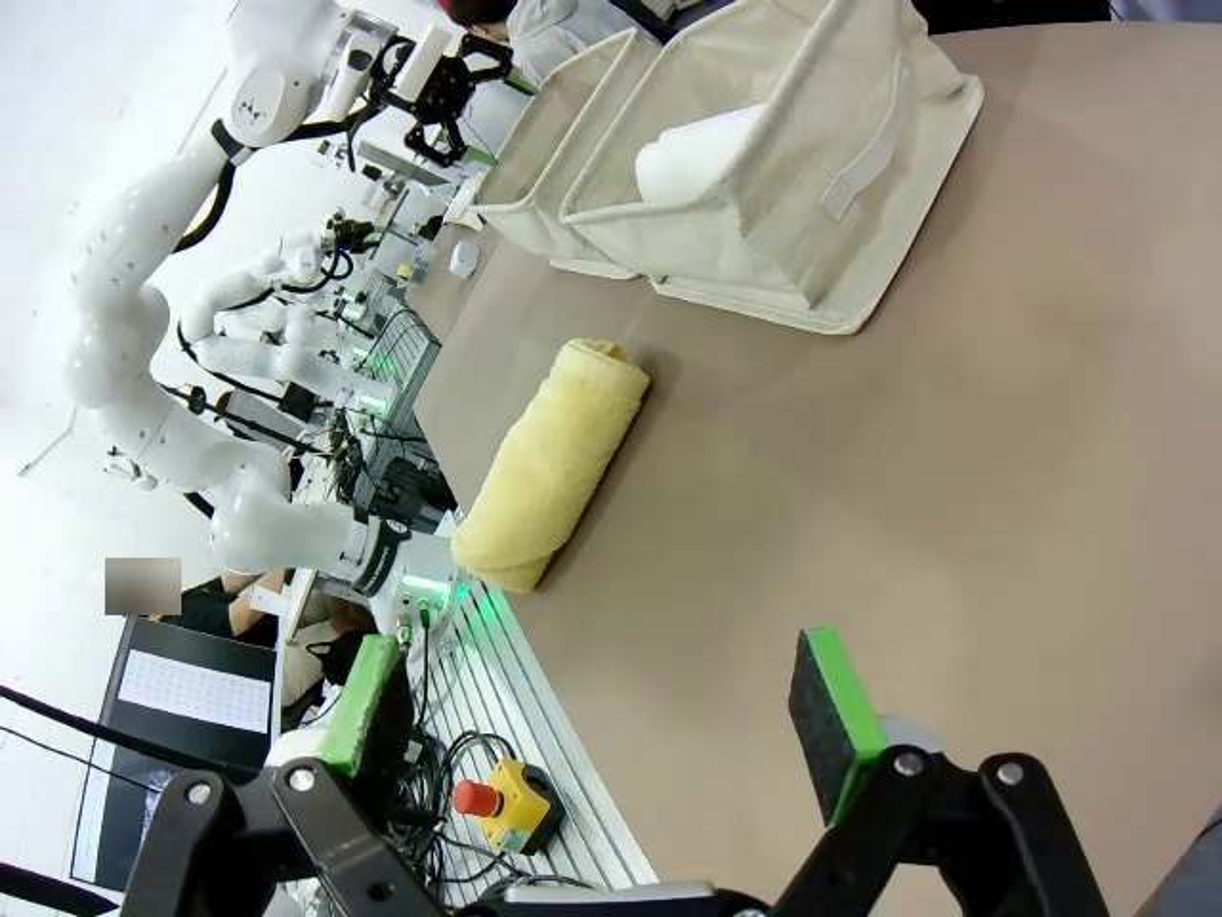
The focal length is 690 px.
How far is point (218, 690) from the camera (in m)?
1.139
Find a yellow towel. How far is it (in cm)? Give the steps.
Position in the image: (554, 457)
Edges: (487, 579), (614, 344)
Span in the image = √((614 − 487)² + (579 − 344)²) = 267 px
Physical span ≈ 22.3 cm
Distance from the camera = focal length × physical span ÷ span in the image = 690 × 22.3 ÷ 267 = 57.6 cm
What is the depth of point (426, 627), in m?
1.041
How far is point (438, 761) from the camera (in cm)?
90.6
